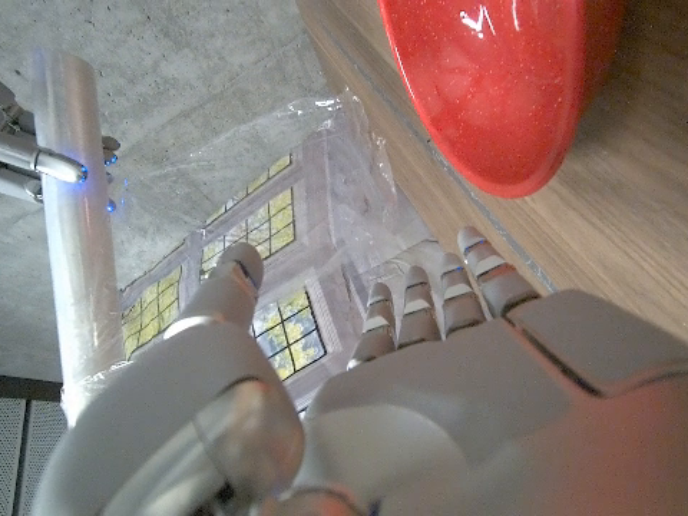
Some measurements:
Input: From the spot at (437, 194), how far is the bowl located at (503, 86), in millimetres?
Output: 296
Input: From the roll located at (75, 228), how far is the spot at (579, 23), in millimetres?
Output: 372
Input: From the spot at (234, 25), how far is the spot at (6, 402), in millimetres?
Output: 1533
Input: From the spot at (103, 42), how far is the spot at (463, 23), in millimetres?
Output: 851
